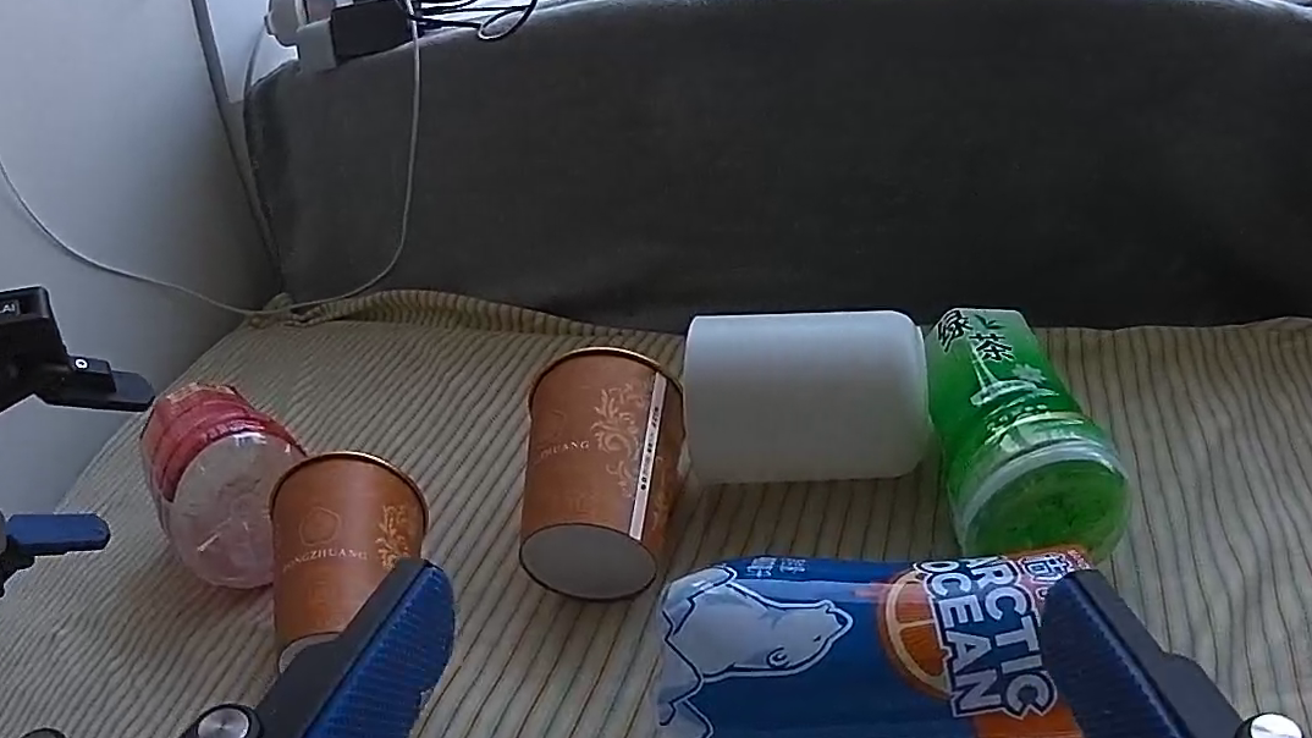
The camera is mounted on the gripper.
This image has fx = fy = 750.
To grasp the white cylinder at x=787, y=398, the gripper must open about 95 millimetres.
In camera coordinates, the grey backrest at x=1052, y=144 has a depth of 395 millimetres.
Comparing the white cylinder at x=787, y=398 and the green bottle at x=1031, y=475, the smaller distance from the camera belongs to the green bottle.
